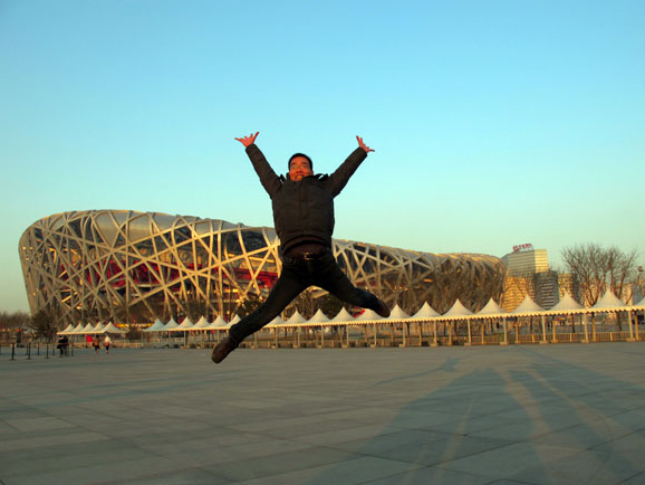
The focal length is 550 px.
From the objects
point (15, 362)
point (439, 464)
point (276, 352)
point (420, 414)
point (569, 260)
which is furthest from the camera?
point (569, 260)

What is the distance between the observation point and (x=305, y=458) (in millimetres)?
4603

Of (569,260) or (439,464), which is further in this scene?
(569,260)

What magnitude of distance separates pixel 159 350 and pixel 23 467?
47284 millimetres

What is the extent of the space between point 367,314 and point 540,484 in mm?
35234

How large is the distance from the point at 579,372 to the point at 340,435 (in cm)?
877

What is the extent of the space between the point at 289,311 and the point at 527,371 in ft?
186

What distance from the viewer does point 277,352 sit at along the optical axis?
3553 centimetres

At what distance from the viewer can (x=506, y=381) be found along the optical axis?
10.8 meters

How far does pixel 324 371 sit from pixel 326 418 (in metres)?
9.28

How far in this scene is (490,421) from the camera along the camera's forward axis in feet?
20.1

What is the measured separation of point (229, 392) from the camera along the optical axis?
1051 cm

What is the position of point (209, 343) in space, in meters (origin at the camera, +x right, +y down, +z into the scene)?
(-11.11, 9.92, 53.89)

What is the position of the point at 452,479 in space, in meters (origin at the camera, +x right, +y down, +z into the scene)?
(0.91, 1.65, 3.82)

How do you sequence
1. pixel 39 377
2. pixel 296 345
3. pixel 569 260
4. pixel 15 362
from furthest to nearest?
pixel 569 260 → pixel 296 345 → pixel 15 362 → pixel 39 377

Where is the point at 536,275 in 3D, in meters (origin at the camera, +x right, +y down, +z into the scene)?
(26.96, 4.16, 69.18)

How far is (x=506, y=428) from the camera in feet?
18.7

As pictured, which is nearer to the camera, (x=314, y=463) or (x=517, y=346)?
(x=314, y=463)

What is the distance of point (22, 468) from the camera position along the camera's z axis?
14.9 ft

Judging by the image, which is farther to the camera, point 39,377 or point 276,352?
point 276,352

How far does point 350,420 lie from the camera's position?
655 cm

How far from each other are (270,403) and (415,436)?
3.61m

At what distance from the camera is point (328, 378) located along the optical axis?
1335 cm
